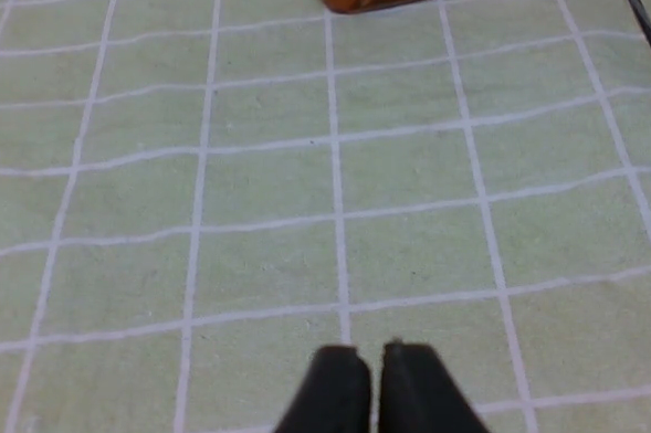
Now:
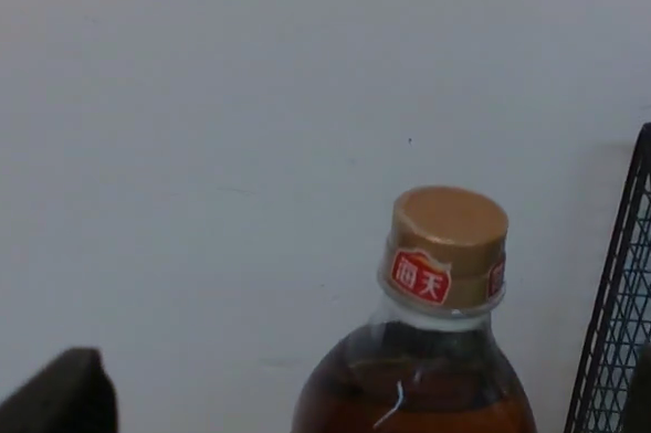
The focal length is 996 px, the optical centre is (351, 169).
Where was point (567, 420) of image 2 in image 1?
out of view
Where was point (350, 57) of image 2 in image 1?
out of view
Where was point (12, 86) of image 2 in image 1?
out of view
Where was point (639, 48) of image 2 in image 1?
out of view
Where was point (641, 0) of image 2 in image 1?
out of view
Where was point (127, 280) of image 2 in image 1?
out of view
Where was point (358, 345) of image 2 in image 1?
out of view
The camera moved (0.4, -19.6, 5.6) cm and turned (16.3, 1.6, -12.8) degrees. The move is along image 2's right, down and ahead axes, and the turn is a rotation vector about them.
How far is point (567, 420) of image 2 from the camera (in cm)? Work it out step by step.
In image 1: out of view, so can't triangulate
Estimated depth ≈ 47.8 cm
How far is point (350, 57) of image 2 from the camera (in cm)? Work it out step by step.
In image 1: out of view, so can't triangulate
Estimated depth ≈ 41.4 cm
